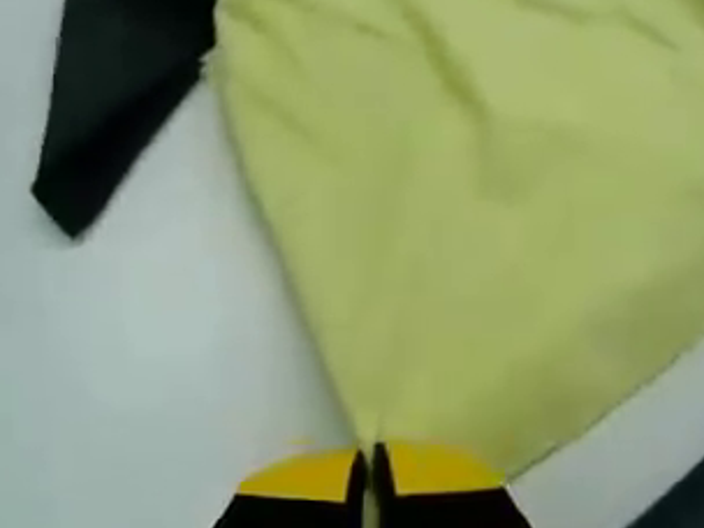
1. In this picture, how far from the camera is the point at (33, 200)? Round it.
approx. 16 cm
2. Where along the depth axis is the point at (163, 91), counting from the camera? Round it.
approx. 17 cm
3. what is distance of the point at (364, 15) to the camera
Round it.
approx. 18 cm
